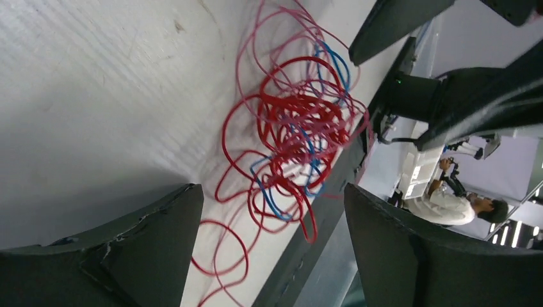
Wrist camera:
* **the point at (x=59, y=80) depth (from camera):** 0.090 m
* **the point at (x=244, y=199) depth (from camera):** 0.196 m
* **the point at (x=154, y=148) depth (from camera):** 0.126 m
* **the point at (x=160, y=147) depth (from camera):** 0.128 m
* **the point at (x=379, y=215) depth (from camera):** 0.099 m
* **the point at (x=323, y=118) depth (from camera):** 0.164 m
